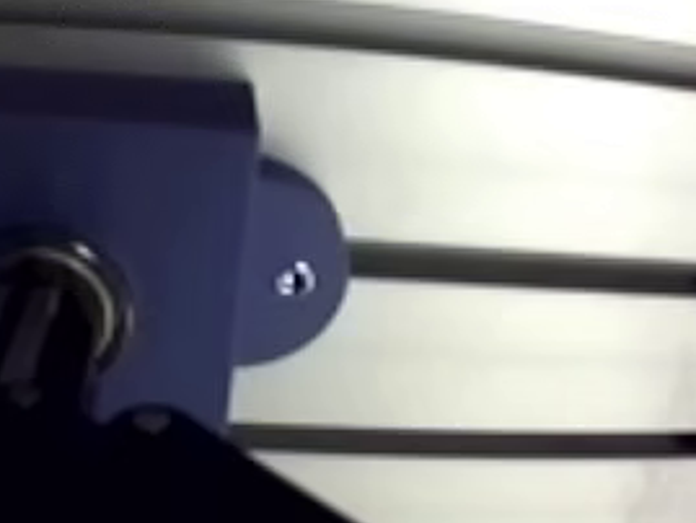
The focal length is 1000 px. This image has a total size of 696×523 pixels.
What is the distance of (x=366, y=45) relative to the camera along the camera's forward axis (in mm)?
190

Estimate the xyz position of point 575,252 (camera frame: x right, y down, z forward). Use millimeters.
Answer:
(50, -2, 215)

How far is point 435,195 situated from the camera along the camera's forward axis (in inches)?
8.02

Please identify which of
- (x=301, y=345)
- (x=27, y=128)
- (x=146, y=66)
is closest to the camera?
(x=27, y=128)

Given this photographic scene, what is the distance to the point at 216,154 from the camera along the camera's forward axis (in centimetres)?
16.8

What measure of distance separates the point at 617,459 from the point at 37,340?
162mm

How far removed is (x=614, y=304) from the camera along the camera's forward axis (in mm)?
225

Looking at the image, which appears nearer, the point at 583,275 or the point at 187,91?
the point at 187,91

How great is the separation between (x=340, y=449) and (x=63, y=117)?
11.4 cm

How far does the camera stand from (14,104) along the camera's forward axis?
16.3 cm

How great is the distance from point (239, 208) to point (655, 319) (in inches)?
4.38

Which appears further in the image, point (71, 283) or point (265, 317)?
point (265, 317)

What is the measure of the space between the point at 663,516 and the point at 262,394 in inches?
4.89

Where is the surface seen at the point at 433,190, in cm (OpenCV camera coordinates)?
(1.8, -1.4, 20.3)

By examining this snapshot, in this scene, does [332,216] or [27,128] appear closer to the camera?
[27,128]

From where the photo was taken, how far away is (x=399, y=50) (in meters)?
0.19

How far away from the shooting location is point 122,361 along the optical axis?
0.602 feet

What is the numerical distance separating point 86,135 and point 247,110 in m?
0.03

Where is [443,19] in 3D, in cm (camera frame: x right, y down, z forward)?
(1.9, -4.7, 19.2)

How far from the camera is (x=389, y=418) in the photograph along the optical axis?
23.1cm

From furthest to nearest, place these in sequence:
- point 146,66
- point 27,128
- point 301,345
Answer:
point 301,345, point 146,66, point 27,128

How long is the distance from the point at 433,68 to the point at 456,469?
0.10 meters

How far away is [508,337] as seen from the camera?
226 mm
